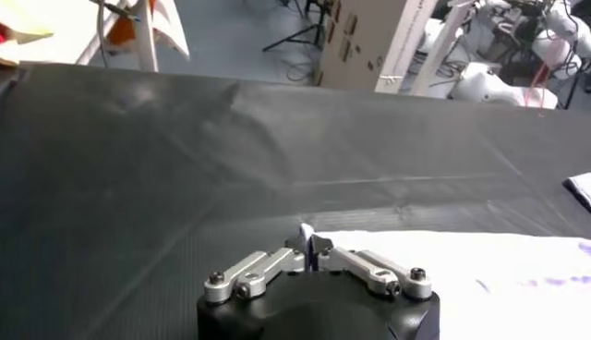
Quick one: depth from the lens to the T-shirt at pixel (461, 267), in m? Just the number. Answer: 0.235
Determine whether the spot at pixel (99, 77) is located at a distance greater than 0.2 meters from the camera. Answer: yes
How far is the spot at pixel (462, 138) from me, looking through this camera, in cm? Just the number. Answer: 35.7
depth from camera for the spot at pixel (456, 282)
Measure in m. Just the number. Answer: 0.225
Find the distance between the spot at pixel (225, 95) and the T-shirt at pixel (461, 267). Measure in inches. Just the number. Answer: 10.9
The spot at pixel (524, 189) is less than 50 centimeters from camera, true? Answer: yes
